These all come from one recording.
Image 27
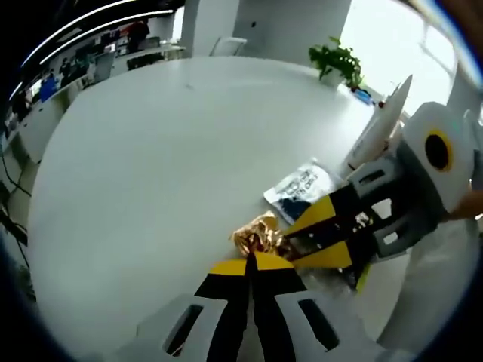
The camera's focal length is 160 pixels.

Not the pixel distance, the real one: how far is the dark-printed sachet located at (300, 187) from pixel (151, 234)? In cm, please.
16.8cm
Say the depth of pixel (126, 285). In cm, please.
8.7cm
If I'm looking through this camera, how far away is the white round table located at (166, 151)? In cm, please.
19.1cm
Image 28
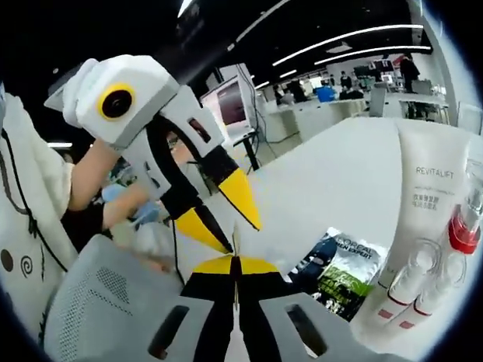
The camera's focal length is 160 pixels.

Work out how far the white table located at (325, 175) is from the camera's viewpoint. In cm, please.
39.9cm
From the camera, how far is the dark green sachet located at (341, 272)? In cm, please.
16.2cm
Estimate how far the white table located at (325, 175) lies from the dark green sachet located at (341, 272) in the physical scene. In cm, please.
28.8cm
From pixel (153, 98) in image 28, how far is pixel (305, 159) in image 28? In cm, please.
52.2cm
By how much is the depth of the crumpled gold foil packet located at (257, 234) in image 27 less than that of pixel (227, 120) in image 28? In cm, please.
58.0cm
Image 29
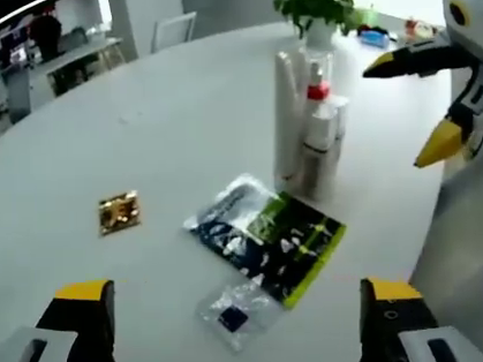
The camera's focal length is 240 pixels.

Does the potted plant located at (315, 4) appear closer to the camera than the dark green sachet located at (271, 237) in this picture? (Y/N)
N
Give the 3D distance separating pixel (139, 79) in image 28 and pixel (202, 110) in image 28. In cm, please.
5.6cm
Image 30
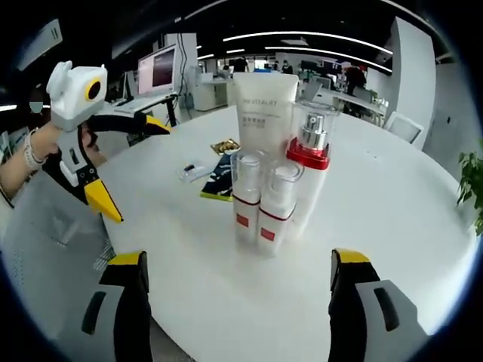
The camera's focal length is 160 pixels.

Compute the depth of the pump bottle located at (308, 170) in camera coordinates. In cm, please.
12.1cm
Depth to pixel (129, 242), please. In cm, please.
19.4cm
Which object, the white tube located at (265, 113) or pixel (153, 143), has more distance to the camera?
pixel (153, 143)
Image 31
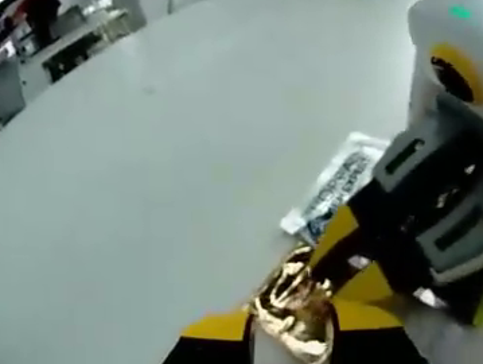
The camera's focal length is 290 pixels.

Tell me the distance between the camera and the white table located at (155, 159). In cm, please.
30.3cm
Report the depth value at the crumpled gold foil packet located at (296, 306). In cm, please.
16.2cm
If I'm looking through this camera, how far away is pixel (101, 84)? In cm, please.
55.8cm
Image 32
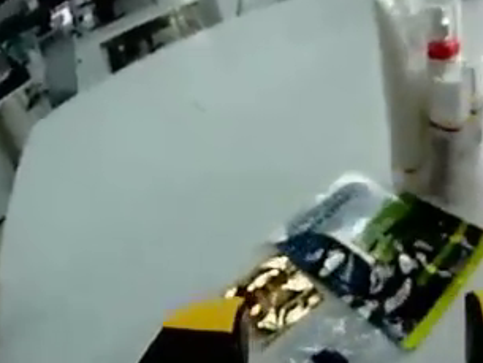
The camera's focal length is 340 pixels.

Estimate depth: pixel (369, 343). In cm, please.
20.1cm
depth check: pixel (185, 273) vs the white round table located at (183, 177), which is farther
the white round table located at (183, 177)
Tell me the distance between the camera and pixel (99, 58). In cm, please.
209.5cm
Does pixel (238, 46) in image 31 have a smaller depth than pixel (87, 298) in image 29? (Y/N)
N
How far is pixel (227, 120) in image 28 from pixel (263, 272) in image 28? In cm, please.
70.8cm
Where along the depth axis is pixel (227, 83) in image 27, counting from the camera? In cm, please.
39.4cm
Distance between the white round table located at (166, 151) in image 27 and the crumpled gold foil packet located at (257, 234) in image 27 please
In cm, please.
15.5cm
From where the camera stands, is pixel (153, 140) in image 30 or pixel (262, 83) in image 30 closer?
pixel (262, 83) in image 30
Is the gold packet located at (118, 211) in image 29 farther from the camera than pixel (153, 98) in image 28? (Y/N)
Y
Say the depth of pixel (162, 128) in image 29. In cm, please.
46.5cm
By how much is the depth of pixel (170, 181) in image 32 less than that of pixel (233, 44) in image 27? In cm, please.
45.8cm
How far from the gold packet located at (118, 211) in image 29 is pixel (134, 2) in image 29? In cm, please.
275.9cm
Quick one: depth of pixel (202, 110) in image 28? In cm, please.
12.0cm
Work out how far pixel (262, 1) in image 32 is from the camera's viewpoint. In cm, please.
124.6cm
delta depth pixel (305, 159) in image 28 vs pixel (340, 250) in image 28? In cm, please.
34.3cm
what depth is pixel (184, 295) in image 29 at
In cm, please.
22.8cm
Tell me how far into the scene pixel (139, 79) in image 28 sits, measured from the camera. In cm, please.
7.6cm
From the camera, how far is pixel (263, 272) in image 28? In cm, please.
8.2cm
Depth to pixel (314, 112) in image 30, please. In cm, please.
10.3cm
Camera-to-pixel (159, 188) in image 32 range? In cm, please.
42.9cm
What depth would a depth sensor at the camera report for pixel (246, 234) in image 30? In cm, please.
17.4cm
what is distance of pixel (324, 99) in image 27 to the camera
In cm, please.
47.7cm
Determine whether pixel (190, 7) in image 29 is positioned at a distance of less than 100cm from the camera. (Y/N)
N
